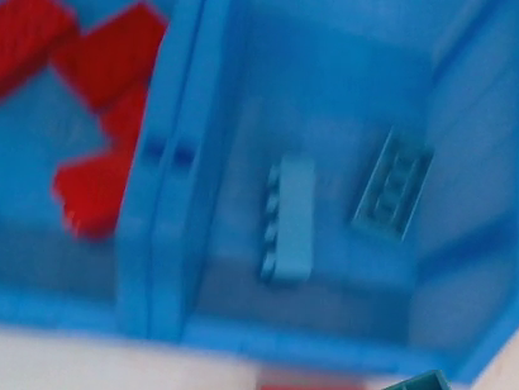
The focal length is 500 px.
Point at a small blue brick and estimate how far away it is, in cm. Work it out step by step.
Location: (293, 179)
Endpoints: (286, 282), (290, 158)
Size in the image = √((290 − 286)² + (282 − 158)²) = 124 px
Actual size ≈ 6.8 cm
Depth = focal length × actual size ÷ size in the image = 500 × 6.8 ÷ 124 = 27.4 cm
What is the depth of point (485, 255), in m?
0.229
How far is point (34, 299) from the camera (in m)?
0.208
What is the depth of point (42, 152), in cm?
27.3
